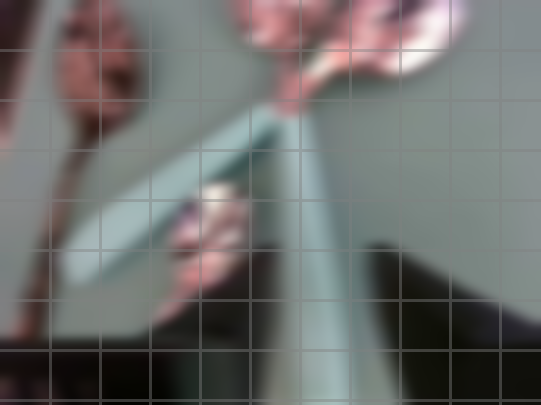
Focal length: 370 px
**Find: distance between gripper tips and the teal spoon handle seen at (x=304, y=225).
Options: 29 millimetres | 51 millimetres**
29 millimetres

